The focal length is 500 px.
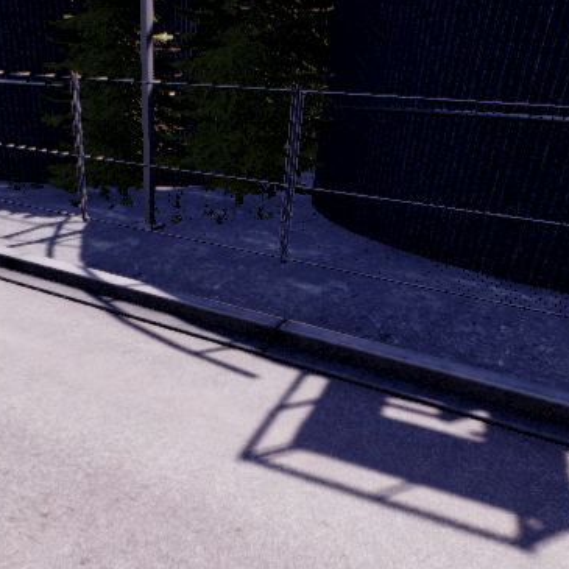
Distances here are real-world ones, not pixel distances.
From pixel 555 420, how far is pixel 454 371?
113cm

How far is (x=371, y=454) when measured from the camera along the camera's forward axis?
4.59 metres

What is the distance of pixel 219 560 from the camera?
324 centimetres

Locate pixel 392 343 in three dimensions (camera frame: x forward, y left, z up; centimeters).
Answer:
(739, -157, -91)

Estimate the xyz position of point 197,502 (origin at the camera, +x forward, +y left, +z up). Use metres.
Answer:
(3.74, 0.69, -1.74)

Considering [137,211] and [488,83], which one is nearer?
[488,83]

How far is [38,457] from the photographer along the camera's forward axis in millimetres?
4041

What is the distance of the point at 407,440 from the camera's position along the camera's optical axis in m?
4.87

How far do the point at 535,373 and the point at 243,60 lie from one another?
10.7 meters

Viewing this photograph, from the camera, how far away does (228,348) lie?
645 cm

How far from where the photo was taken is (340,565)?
10.9 feet

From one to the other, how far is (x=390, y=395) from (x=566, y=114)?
663 cm

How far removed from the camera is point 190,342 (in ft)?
21.4

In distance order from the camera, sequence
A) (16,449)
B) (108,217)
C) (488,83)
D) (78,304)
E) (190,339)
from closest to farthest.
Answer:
(16,449) < (190,339) < (78,304) < (488,83) < (108,217)

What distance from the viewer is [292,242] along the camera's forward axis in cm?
1187

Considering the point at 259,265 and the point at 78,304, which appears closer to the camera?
the point at 78,304

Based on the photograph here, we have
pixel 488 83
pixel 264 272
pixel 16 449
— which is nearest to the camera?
pixel 16 449

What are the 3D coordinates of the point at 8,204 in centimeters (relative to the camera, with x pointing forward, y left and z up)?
(1312, 731, 203)

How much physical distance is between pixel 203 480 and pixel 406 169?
941 cm

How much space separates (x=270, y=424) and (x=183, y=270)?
5101 mm

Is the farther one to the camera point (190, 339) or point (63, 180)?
point (63, 180)

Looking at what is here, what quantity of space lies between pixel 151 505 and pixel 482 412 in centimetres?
363

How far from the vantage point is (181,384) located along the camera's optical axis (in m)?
5.46
